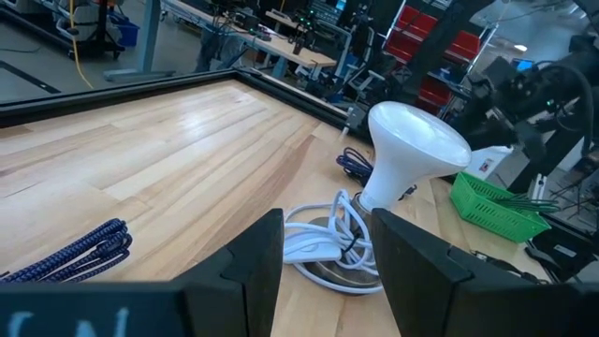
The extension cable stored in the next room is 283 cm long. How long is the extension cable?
The extension cable is 283 cm long.
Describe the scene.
A wooden tabletop in a workshop holds a white lamp-like object with a flared head, a white cord coiled around its base, and some dark bundled cords. A green basket sits towards the right. Behind the table are other workbenches, red bins on a rack and part of a robot arm.
Which has the lower depth value, the spot at pixel (68, 170) or the point at pixel (411, 153)?
point at pixel (411, 153)
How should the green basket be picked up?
Grip it by the rim and keep it level so nothing inside spills.
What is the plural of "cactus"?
Cacti or cactuses
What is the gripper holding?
It doesn't appear to be holding anything, as the dark fingers are open with a gap between them.
